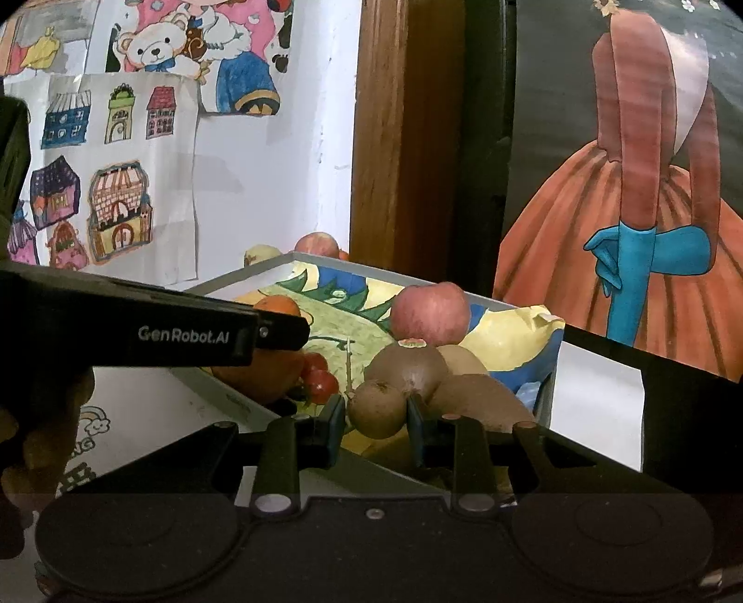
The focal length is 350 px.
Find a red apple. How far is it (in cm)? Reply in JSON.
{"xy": [434, 315], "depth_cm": 27.9}
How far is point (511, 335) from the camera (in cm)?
33.2
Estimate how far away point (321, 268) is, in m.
0.457
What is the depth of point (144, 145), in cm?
28.2
